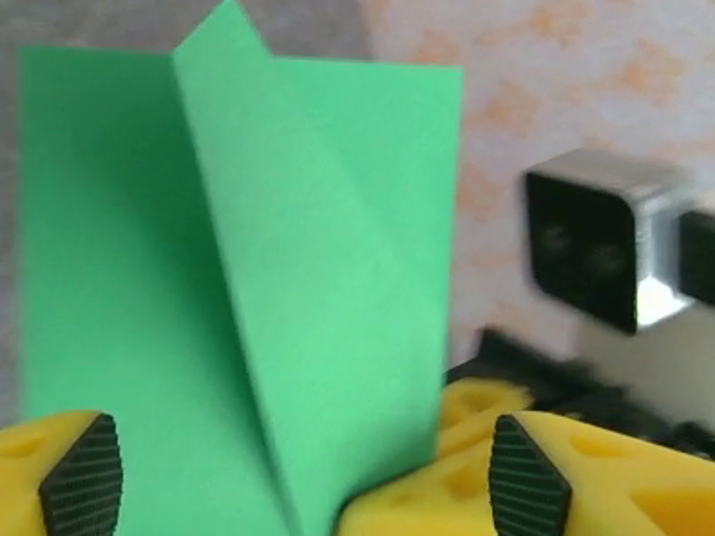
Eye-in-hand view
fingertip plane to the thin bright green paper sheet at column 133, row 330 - 1.6 in
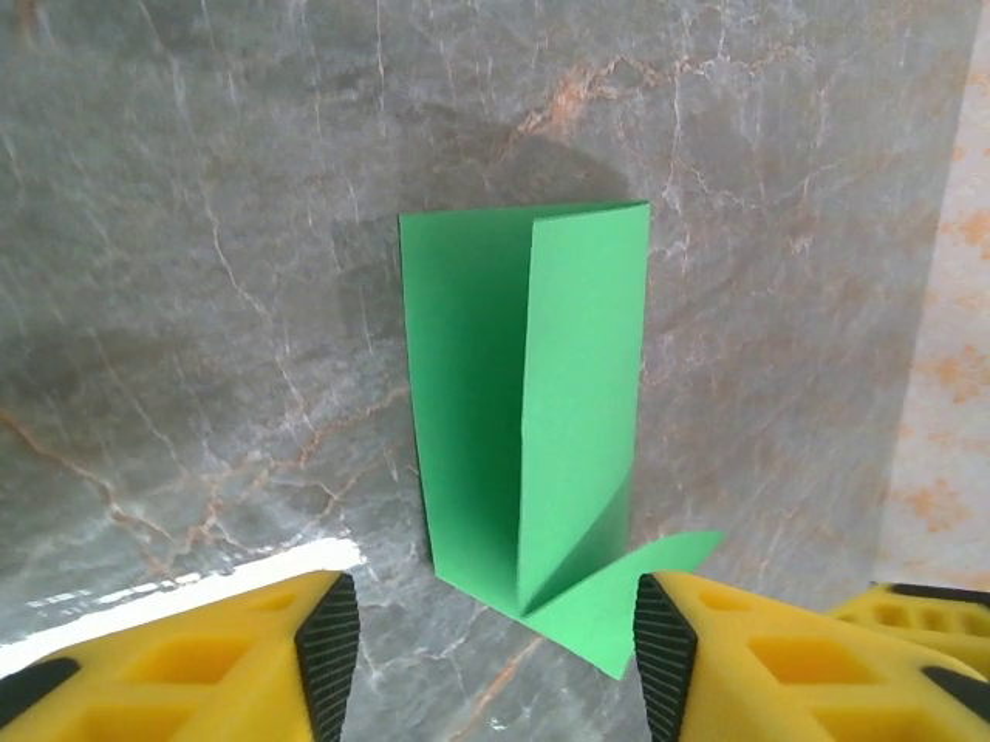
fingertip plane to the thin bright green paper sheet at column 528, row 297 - 2.1 in
